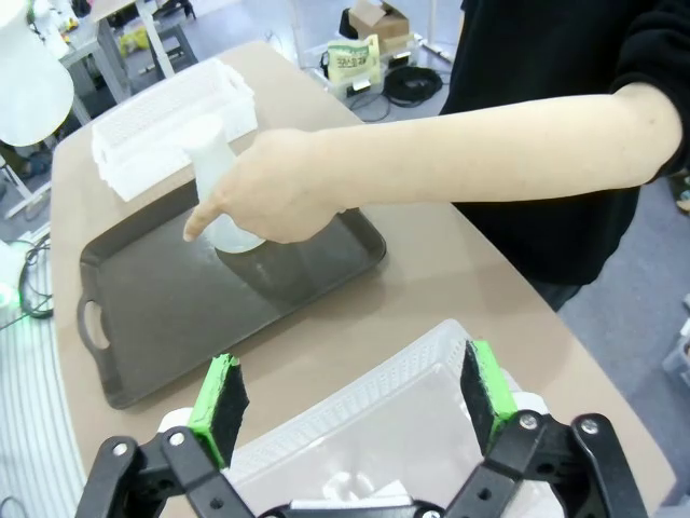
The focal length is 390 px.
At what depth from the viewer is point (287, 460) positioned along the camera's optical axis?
0.362 metres

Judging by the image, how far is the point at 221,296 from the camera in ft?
1.540

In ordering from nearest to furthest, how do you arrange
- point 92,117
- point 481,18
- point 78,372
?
point 481,18 < point 78,372 < point 92,117

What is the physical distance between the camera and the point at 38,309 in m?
0.656

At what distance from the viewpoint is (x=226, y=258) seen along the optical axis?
49.8 cm

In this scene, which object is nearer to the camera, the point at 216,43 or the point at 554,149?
the point at 554,149

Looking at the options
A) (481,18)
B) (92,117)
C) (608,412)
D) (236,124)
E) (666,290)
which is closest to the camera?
(608,412)

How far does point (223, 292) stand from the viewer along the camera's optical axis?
0.471 metres

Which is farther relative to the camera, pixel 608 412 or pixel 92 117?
pixel 92 117

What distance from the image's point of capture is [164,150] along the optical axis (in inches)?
22.15

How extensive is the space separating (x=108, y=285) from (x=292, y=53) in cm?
250.5

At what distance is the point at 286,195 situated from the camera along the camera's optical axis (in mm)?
283

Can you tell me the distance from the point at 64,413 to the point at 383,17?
7.398 ft

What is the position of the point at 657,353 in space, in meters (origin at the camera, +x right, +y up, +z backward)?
(1.228, -0.345, -1.166)

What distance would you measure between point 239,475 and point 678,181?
7.592 ft

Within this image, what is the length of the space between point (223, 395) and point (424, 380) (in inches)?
12.22

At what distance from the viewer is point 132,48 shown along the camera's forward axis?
10.387 feet

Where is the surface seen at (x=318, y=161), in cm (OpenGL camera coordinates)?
(-2.0, 7.4, -27.0)

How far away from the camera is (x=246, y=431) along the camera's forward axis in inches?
15.02

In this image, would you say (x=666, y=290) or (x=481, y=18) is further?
(x=666, y=290)

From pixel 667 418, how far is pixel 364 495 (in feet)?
4.665

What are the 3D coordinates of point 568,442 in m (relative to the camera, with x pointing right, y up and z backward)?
(0.059, -0.047, -0.084)

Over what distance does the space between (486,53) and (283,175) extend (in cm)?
30.4
